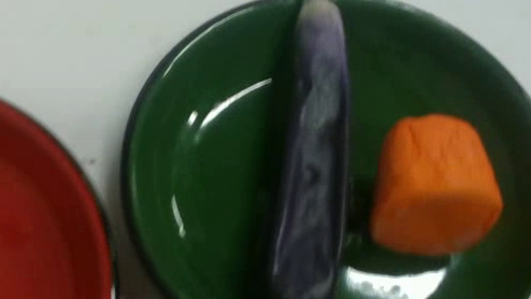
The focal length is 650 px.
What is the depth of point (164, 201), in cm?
33.8
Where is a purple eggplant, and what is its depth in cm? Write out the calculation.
Pixel: (307, 199)
Edge pixels: (283, 162), (347, 170)
Span in pixels = sqrt((347 - 283)^2 + (170 - 162)^2) = 64 px
Real span: about 3.1 cm
Depth = focal length * real span / span in pixels = 650 * 3.1 / 64 = 31.5 cm
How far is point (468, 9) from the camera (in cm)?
40.7
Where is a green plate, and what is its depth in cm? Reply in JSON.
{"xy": [196, 199], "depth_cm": 35.0}
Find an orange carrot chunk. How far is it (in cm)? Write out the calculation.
Pixel: (434, 184)
Edge pixels: (431, 255), (450, 117)
Span in pixels = sqrt((450 - 431)^2 + (255 - 117)^2) = 139 px
Real span: about 6.9 cm
Depth = focal length * real span / span in pixels = 650 * 6.9 / 139 = 32.3 cm
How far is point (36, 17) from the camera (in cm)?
39.4
